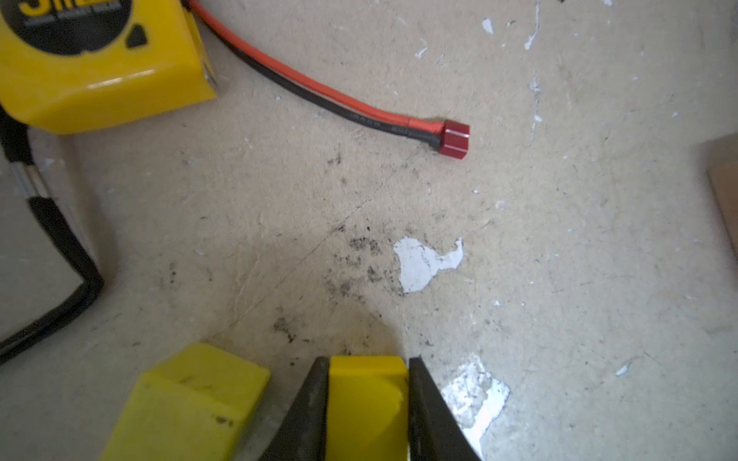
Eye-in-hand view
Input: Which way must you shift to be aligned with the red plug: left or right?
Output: Right
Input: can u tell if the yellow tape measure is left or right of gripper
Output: Left
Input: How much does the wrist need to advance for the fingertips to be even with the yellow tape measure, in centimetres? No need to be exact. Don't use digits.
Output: Three centimetres
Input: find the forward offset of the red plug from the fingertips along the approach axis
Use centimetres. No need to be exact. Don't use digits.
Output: Five centimetres
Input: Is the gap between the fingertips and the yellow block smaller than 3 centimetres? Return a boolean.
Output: True
